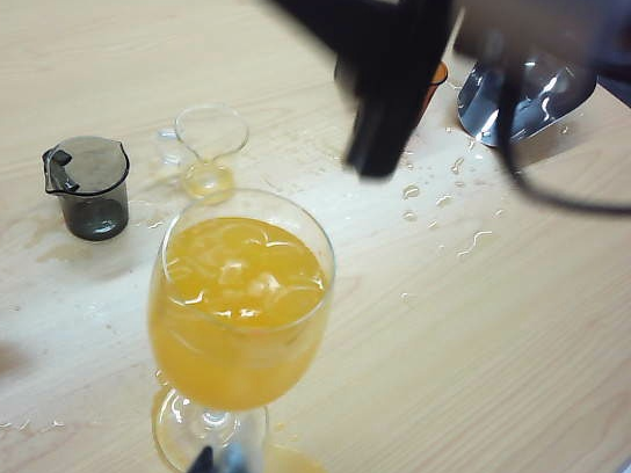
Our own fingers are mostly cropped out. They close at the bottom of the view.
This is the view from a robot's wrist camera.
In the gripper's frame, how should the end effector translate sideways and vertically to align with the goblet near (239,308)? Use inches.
left: 0.1 in, down: 1.4 in

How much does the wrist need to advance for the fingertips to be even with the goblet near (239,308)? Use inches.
4.0 in

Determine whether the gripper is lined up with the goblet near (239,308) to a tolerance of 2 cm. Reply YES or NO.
NO

